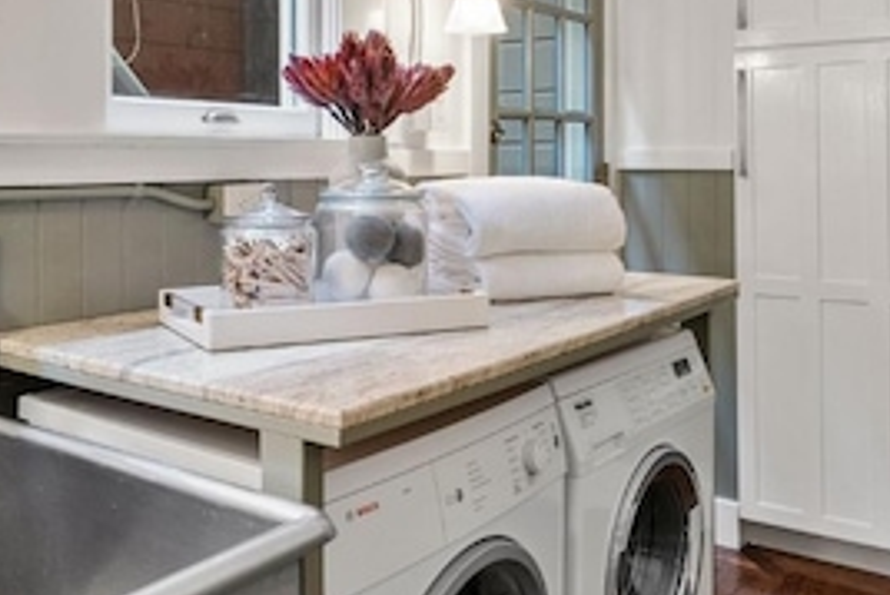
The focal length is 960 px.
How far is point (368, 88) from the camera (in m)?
1.68
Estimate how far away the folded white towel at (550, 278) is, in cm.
194.7
